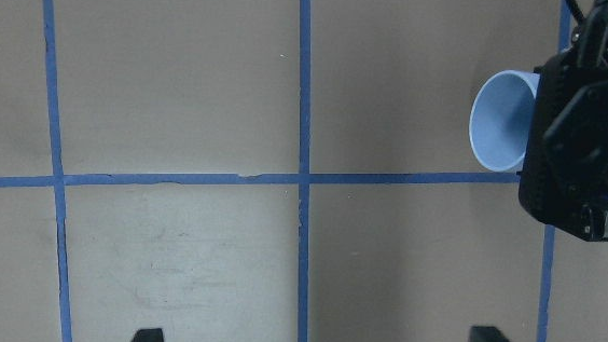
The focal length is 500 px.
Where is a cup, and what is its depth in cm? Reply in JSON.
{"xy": [501, 114], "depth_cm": 42.2}
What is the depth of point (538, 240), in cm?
49.1
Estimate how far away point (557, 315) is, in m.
0.502
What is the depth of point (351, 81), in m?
0.473
